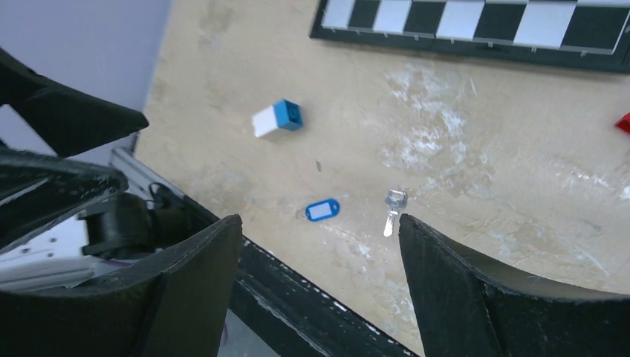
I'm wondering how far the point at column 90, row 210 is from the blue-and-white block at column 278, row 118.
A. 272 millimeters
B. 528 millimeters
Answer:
A
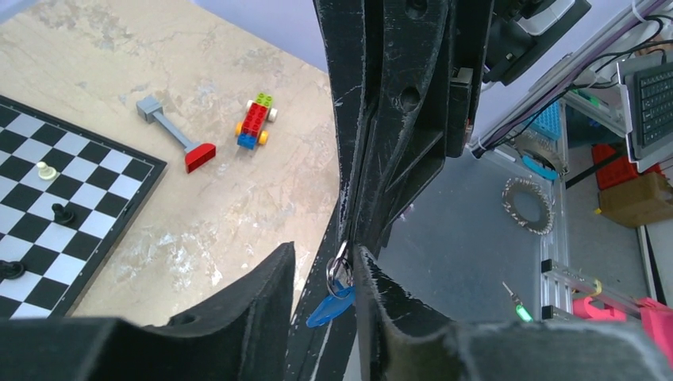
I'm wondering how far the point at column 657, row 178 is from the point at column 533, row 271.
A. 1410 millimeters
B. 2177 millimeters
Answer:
B
